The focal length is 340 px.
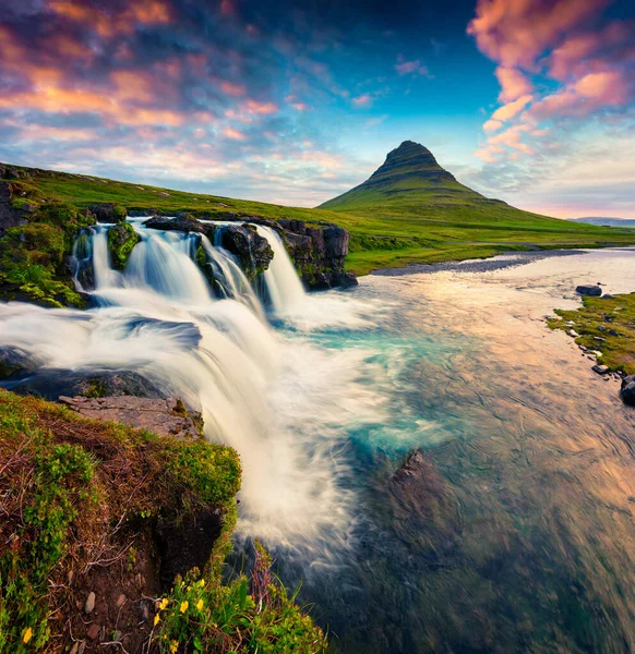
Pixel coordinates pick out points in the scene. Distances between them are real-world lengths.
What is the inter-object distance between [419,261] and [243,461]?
179 feet

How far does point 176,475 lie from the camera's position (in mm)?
5047

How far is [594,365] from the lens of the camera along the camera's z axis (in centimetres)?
1538

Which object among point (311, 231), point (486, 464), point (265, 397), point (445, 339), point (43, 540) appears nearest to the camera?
point (43, 540)

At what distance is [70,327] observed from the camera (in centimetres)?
1184

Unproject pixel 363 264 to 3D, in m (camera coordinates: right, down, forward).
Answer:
(7.32, -9.90, 53.59)

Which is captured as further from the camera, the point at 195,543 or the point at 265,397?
the point at 265,397

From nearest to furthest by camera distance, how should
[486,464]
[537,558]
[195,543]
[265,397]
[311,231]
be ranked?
1. [195,543]
2. [537,558]
3. [486,464]
4. [265,397]
5. [311,231]

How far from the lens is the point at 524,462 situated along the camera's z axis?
9766 millimetres

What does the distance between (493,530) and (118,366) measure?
402 inches

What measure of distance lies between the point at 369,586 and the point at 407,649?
109cm

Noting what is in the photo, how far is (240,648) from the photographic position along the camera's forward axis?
3.29 meters

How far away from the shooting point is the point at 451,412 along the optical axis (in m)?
12.4

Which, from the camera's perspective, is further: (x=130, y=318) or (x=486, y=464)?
(x=130, y=318)

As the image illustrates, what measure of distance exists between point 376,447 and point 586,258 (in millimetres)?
77322

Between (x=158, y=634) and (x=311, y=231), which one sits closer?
(x=158, y=634)

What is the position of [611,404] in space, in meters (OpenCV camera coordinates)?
(10.78, 2.86, 12.45)

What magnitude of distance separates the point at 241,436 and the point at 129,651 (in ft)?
22.6

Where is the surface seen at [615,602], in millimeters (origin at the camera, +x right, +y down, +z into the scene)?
(5610, 5180, 6387)

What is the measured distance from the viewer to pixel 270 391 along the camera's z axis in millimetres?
14117

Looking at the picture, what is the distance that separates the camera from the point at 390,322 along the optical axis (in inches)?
970

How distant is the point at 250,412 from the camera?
38.5 feet

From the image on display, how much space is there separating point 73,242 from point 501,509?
22.0m
